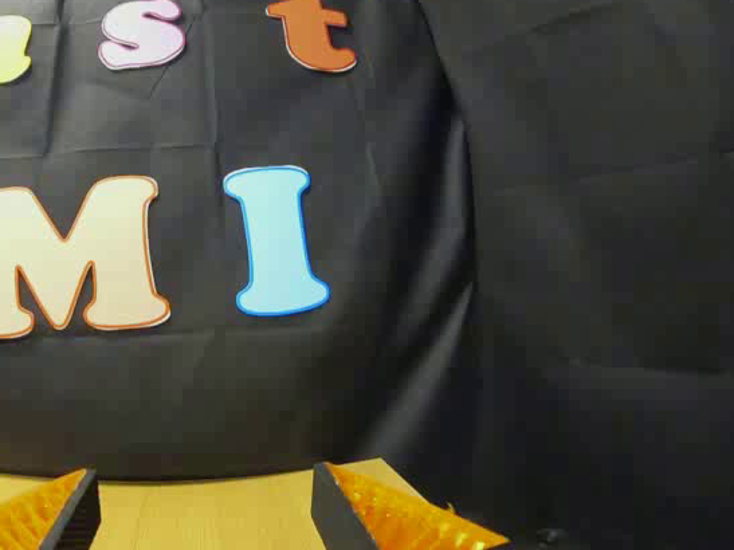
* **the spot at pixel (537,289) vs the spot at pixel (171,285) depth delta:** 0.16 m
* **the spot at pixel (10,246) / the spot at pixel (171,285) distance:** 0.32 m
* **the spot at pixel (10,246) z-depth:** 0.56 m
